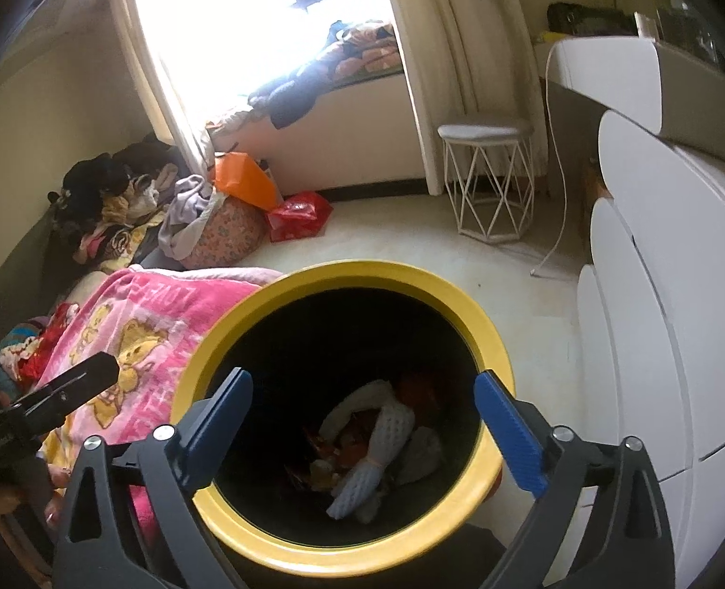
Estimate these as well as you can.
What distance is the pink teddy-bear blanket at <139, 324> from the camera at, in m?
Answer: 0.399 m
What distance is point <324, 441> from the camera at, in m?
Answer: 0.366 m
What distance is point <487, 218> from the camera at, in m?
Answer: 1.091 m
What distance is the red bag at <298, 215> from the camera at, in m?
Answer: 1.458 m
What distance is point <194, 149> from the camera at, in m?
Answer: 1.472 m
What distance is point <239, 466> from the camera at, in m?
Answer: 0.223 m
